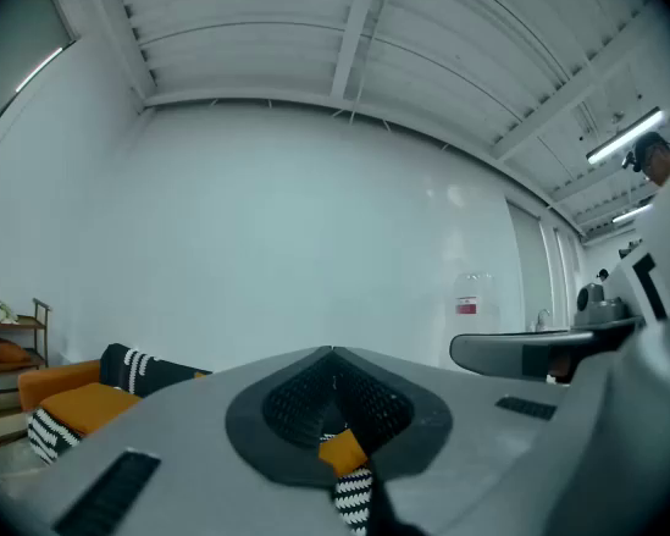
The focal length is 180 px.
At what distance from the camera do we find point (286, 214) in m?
1.053

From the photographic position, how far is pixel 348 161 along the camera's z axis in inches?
48.01

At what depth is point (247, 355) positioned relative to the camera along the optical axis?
878 mm

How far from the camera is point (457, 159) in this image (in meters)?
1.525

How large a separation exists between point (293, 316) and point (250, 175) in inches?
36.46

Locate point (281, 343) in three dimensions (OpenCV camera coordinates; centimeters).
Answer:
(-28.2, 40.3, 92.3)

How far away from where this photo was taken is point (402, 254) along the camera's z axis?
116.5 centimetres

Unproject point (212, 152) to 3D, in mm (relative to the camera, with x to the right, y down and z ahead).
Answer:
(-869, -813, 1021)

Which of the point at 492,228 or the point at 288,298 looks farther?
the point at 492,228

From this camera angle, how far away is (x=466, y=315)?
3.386 feet

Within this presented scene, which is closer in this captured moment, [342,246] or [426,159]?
[342,246]

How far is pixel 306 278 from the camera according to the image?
3.318 feet

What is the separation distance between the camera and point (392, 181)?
126.7 centimetres

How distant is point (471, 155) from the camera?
159.1 centimetres

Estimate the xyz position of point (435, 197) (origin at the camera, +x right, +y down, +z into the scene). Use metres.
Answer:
(0.818, -0.570, 1.332)

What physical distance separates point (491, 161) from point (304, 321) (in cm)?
244.6

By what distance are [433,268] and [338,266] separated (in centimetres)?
68.4

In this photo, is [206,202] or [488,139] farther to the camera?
[488,139]

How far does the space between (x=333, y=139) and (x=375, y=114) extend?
0.457 metres

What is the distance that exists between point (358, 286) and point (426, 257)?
0.550 metres

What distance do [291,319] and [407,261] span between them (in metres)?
0.798
